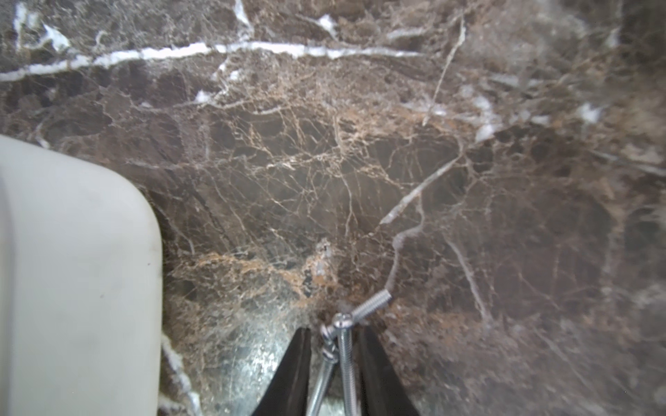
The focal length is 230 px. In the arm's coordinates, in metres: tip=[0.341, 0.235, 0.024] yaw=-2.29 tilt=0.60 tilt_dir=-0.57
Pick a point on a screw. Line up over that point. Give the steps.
Screw: at (343, 322)
Where the gripper would land: (333, 336)
Gap right in the image ≈ 0.005 m
Gap up in the image ≈ 0.005 m
Image right, in the arm's axes = (cos(yaw), sin(yaw)) = (cos(-2.29), sin(-2.29)) = (-0.659, -0.752)
Image up, in the arm's axes = (-sin(yaw), cos(yaw)) = (0.752, -0.659)
Move = gap right · image right + gap up · image up = 0.005 · (-0.659, -0.752) + 0.005 · (0.752, -0.659) = (0.000, -0.007) m
Goal = tip + move = (0.341, 0.235) + (0.000, -0.007) = (0.341, 0.228) m
Distance to move = √(0.000² + (-0.007)²) = 0.007 m
Lined up before moving (within 0.02 m)? 0.007 < 0.02, so yes
